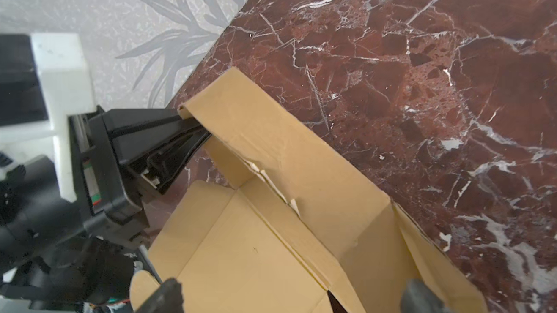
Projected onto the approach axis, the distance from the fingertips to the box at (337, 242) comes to 45 mm.
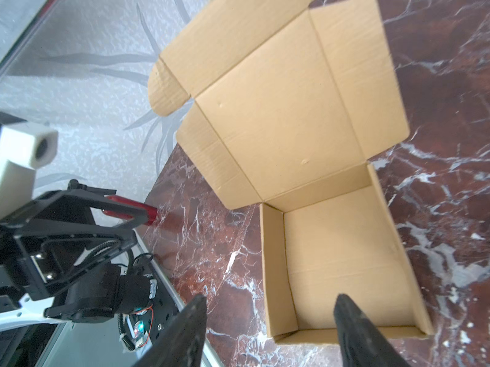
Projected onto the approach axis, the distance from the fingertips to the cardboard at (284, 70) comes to 160 mm.
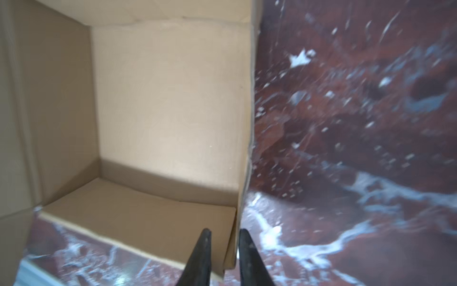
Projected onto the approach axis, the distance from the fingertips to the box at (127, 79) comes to 88 mm.
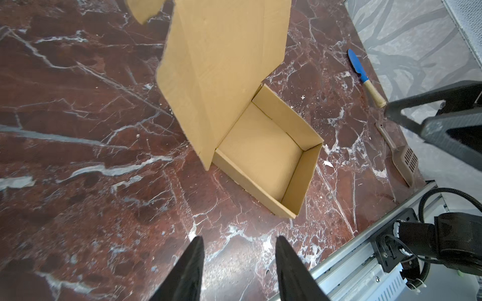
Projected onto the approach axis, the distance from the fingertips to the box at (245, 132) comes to 237 mm.
